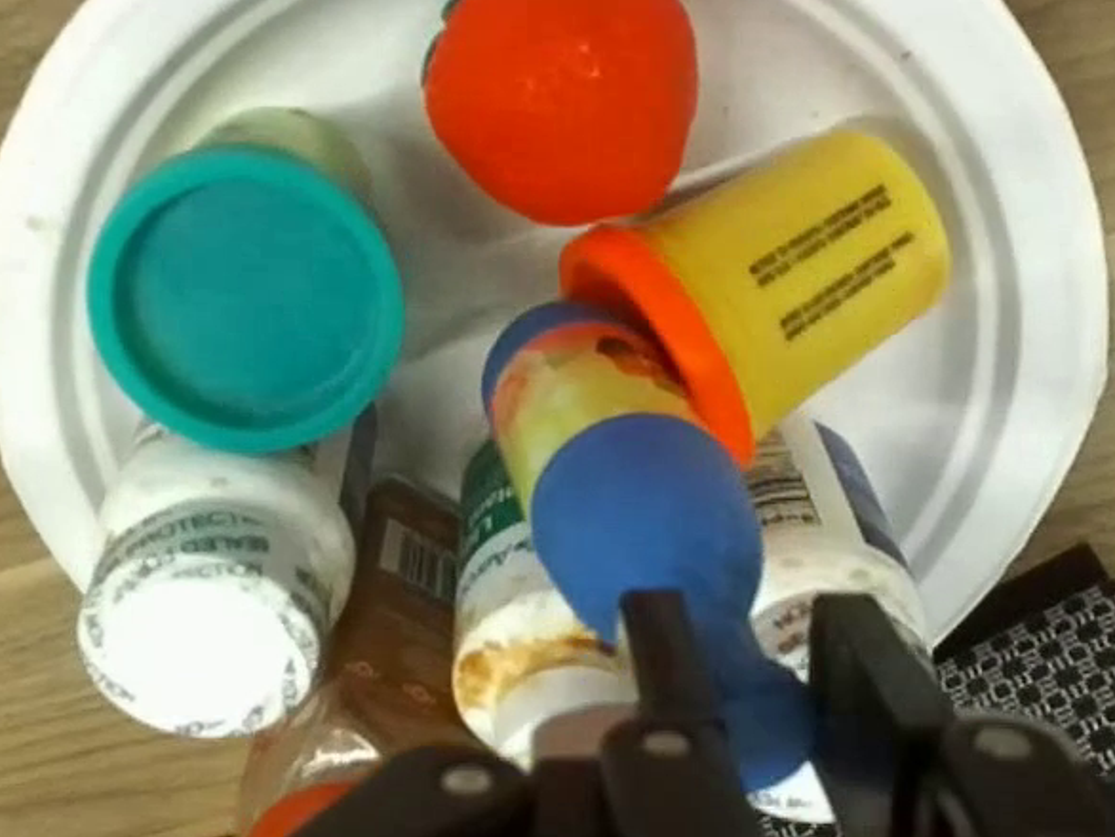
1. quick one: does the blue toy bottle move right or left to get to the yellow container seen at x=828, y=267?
right
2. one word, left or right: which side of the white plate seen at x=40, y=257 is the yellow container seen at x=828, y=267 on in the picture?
right
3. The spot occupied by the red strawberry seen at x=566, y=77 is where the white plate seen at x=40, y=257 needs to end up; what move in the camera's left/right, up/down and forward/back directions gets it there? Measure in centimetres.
9.6 to the right, then 2.1 up, then 4.1 back
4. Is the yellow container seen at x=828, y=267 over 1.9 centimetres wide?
yes
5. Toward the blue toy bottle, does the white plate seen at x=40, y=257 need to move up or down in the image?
down
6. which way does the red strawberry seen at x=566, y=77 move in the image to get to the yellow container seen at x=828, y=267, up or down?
down
